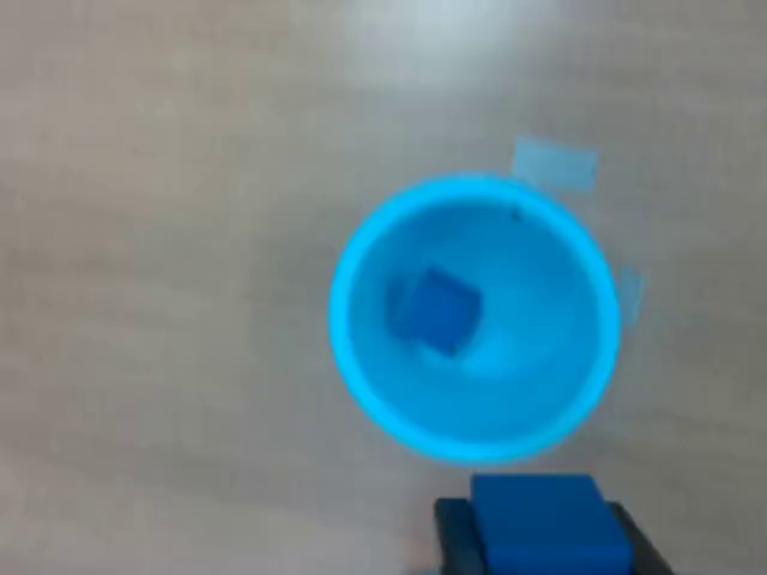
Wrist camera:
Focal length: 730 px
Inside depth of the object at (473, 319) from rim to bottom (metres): 0.068
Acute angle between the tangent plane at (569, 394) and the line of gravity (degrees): 5
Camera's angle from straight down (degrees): 18
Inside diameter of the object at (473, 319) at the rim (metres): 0.092
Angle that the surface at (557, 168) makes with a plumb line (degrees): 89
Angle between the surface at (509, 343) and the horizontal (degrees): 6
